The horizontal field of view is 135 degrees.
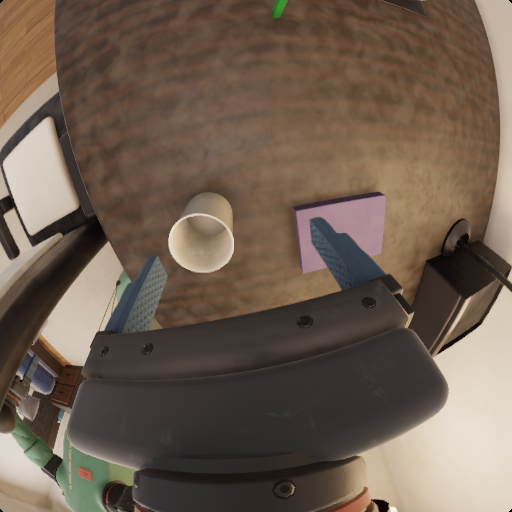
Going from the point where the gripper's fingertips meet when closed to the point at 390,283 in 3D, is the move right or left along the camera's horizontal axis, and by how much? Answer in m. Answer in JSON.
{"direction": "right", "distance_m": 0.071}

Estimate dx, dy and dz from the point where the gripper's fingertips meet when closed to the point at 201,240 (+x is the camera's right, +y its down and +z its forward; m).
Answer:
(-0.097, -0.027, 0.286)

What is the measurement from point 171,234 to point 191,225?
0.131m

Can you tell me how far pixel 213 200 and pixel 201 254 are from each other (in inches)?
4.00

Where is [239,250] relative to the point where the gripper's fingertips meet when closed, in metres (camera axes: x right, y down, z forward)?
(-0.022, -0.007, 0.338)

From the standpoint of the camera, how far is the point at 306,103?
335mm

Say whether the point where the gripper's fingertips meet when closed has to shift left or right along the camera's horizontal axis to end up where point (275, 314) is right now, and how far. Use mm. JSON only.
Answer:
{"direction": "right", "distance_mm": 22}

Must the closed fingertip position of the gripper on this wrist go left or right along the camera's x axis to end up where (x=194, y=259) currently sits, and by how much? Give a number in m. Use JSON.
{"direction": "left", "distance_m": 0.093}

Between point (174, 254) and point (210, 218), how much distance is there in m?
0.135

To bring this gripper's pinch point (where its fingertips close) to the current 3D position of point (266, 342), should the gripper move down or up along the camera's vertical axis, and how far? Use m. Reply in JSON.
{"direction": "down", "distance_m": 0.029}

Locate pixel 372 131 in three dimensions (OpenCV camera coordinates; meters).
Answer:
(0.251, -0.268, 0.367)

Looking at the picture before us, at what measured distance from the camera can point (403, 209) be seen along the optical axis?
472mm

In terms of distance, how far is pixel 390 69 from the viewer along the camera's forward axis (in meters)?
0.284

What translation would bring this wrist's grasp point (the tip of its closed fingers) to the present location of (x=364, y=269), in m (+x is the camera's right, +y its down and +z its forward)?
(0.064, 0.011, -0.063)

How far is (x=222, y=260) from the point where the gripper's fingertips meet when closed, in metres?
0.210

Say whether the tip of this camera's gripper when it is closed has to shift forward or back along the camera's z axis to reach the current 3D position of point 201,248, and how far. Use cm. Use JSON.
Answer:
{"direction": "forward", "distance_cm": 26.0}

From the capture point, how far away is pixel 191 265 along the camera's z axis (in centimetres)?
35.5

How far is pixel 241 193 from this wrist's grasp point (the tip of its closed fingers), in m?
0.296

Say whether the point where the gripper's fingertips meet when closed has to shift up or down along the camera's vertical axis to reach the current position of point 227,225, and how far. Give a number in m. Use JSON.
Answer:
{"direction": "up", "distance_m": 0.042}

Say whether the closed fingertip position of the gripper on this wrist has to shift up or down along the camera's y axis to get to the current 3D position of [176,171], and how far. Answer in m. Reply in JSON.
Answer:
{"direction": "up", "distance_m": 0.160}
